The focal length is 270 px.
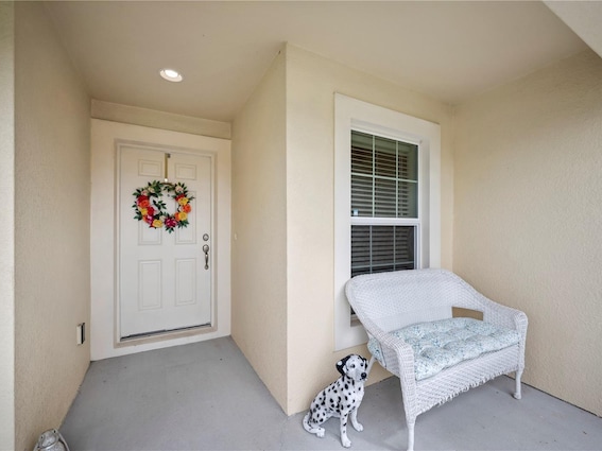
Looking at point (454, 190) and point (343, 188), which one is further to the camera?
point (454, 190)

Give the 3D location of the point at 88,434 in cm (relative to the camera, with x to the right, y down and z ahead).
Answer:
(-124, 123, 165)

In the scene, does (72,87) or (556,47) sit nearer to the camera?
(556,47)

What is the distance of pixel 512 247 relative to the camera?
2.08 meters

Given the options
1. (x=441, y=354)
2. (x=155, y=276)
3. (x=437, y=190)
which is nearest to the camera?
(x=441, y=354)

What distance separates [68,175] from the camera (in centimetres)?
191

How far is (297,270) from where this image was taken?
1781mm

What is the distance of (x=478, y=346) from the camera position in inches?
63.5

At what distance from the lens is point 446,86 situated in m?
2.22

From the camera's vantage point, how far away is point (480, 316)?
7.57 feet

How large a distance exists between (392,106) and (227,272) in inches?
93.6

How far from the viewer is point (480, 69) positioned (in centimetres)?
197

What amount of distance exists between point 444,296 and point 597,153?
4.52 feet

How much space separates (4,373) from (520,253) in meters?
3.09

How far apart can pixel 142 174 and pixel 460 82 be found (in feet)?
10.0

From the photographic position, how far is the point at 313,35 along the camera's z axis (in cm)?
167

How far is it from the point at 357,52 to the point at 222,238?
7.27ft

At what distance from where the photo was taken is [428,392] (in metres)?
1.44

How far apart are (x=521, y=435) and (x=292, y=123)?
2.33 meters

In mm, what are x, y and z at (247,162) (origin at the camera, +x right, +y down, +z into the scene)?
(-475, -574, 2495)

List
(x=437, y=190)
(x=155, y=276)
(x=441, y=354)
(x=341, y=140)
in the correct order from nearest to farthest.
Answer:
(x=441, y=354)
(x=341, y=140)
(x=437, y=190)
(x=155, y=276)

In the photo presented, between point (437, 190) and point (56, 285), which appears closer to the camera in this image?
point (56, 285)

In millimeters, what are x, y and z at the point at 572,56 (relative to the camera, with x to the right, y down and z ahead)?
(1863, -1154, 1751)
